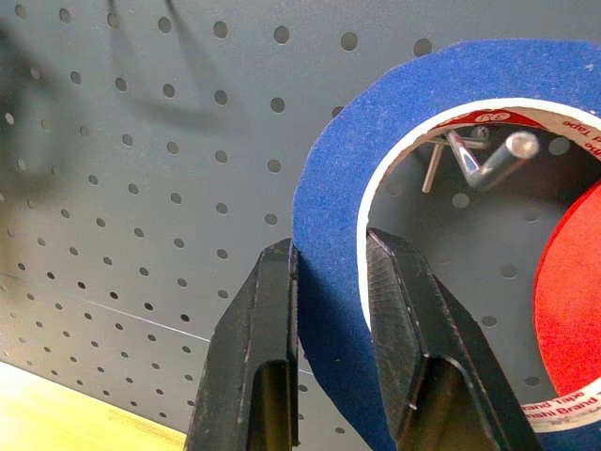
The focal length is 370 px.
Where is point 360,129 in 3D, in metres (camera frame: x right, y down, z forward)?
(0.016, -0.024, 0.098)

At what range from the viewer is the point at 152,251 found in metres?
0.198

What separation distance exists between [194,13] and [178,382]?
214 millimetres

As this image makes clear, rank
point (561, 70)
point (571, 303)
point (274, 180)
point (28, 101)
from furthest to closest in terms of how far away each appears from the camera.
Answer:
point (28, 101), point (274, 180), point (571, 303), point (561, 70)

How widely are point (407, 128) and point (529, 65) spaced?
0.033 meters

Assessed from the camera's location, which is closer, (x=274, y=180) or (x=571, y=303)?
(x=571, y=303)

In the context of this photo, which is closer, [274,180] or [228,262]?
[274,180]

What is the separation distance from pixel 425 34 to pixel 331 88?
0.036 metres

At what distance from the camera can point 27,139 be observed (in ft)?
0.637

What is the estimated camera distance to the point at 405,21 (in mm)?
123

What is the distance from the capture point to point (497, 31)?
0.384 ft

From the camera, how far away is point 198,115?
6.25 inches

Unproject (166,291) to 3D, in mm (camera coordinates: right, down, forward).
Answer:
(-74, 39, 207)

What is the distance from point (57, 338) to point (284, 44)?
26.0cm

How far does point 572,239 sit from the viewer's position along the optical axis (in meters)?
0.113

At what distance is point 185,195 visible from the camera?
6.94 inches

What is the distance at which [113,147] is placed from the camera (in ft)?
0.588

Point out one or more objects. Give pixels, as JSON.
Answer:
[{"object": "metal hook", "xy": [500, 165]}]
